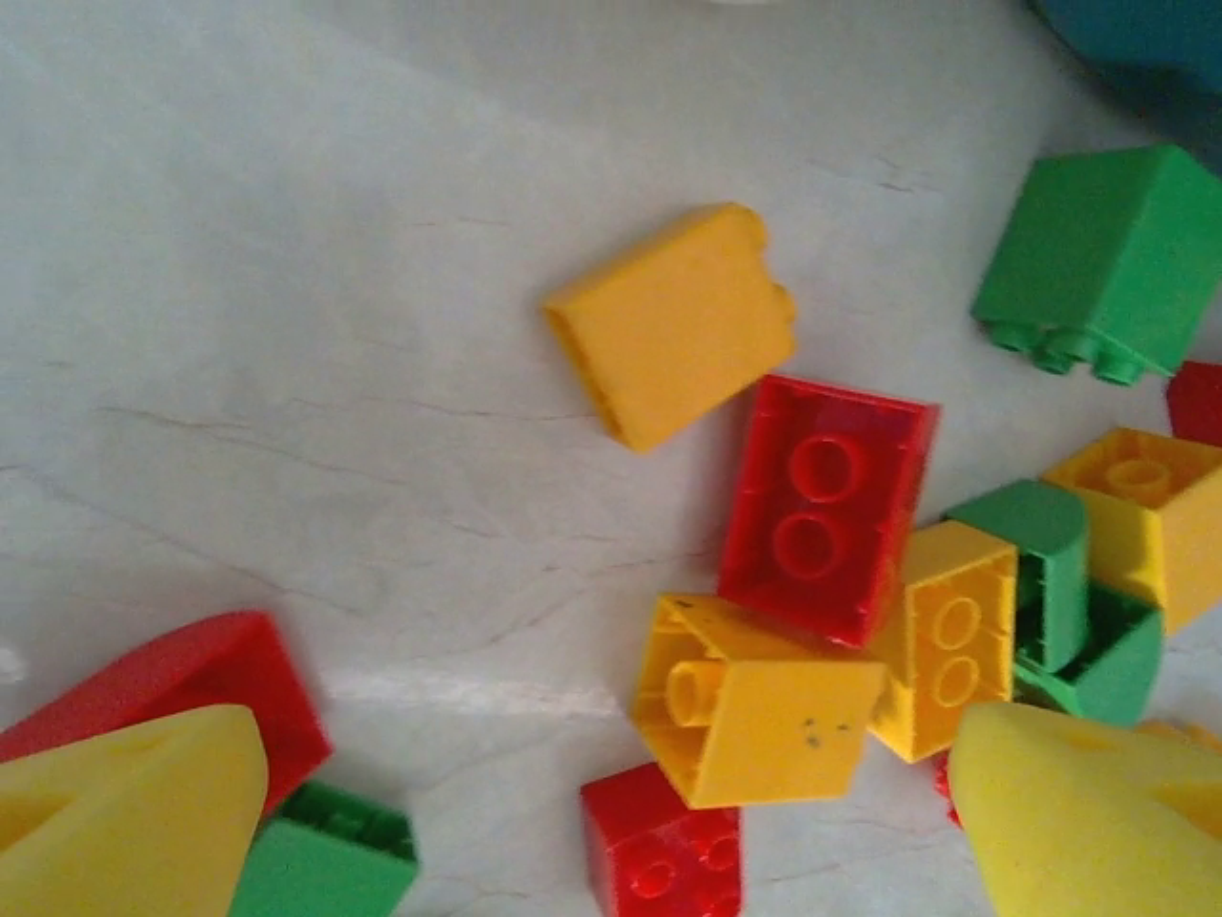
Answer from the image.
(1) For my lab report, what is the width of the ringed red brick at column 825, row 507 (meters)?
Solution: Around 0.034 meters
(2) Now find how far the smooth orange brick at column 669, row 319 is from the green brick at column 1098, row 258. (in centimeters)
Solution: Around 9.3 centimeters
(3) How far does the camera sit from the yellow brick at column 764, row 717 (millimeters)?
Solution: Around 143 millimeters
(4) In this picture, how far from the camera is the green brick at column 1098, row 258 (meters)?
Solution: Around 0.152 meters
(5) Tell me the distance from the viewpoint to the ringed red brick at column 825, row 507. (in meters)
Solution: Around 0.147 meters
